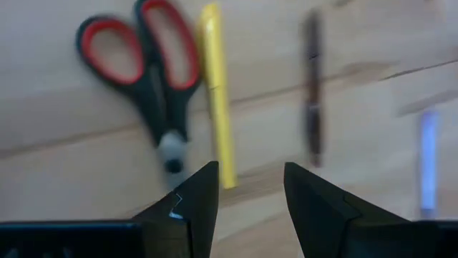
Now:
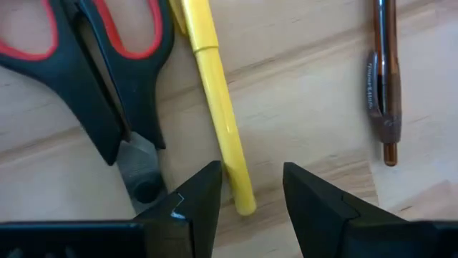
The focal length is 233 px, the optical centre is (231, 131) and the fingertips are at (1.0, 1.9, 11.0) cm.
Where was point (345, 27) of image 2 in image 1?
[293, 84]
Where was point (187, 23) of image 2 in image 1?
[210, 71]
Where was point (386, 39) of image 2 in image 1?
[314, 93]
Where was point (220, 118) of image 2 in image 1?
[222, 129]
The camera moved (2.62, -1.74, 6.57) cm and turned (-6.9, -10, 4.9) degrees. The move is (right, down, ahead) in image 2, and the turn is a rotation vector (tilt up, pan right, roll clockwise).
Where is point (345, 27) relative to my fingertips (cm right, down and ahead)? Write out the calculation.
In image 1: (293, 84)
Lens distortion: small, but the parallax is too slight for a reliable depth
Estimated depth: about 11.1 cm
Right of the camera = (x - centre x) * depth / focal length = (345 - 231) * 11.1 / 233 = 5.4 cm
Down from the camera = (y - centre y) * depth / focal length = (27 - 131) * 11.1 / 233 = -5.0 cm
Offset = (right, down, depth) - fingertips = (5.4, -5.0, 11.1) - (1.0, 1.9, 11.0) = (4.4, -6.9, 0.1) cm
Between the fingers? no
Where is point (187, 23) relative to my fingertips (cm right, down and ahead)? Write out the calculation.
In image 1: (210, 71)
Lens distortion: small
Corrected for the turn = (210, 71) rotated by (6.9, 10, -4.9) degrees = (244, 40)
Shift in x = 244 - 187 = 57 px
Pixels from centre = 244 - 231 = 13 px
Depth = (focal length * move right - pixels from centre * move ahead) / shift = (233 * 2.62 - 13 * 6.57) / 57 = (610.46 - 85.41) / 57 = 525.05 / 57 = 9.2 cm
Right of the camera = (x - centre x) * depth / focal length = (187 - 231) * 9.2 / 233 = -1.7 cm
Down from the camera = (y - centre y) * depth / focal length = (23 - 131) * 9.2 / 233 = -4.3 cm
Offset = (right, down, depth) - fingertips = (-1.7, -4.3, 9.2) - (1.0, 1.9, 11.0) = (-2.7, -6.2, -1.8) cm
Between the fingers? no
